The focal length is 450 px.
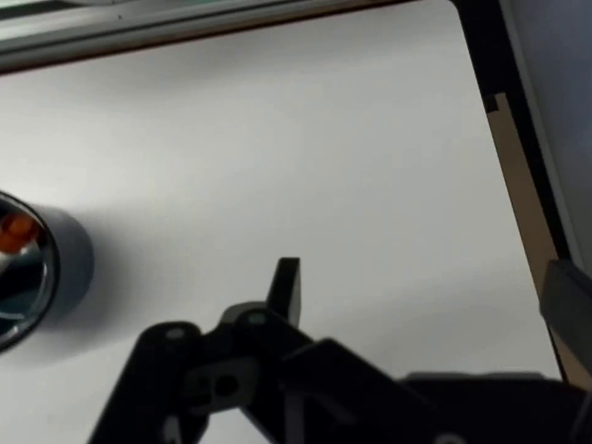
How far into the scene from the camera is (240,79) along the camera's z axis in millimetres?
402

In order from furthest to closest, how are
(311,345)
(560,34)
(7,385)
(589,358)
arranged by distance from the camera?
(560,34)
(7,385)
(589,358)
(311,345)

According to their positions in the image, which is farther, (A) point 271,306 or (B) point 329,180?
(B) point 329,180

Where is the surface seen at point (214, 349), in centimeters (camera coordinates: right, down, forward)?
(-2.0, 3.1, 11.3)

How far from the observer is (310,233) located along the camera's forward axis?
1.333ft

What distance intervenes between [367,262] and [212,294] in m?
0.140

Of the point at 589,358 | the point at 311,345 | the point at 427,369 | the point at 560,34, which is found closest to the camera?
the point at 311,345

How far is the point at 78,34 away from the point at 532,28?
3.927 ft

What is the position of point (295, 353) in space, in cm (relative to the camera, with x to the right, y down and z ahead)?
(0.0, 2.8, 9.5)

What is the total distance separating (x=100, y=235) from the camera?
0.382 m

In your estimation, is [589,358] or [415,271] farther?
[415,271]

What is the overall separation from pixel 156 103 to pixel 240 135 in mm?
72

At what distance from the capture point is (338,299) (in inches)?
16.06

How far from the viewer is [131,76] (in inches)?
15.31

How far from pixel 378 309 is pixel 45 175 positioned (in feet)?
0.985

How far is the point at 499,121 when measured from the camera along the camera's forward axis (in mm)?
1241

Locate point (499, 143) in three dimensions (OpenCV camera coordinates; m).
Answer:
(0.574, -0.221, 1.236)

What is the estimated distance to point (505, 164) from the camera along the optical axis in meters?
1.235

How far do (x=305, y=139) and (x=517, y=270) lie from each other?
0.246m

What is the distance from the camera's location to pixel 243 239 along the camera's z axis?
15.65 inches

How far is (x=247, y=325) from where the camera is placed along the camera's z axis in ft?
0.372

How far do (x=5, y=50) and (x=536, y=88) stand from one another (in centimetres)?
125.7

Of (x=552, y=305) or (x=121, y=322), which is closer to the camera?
(x=552, y=305)
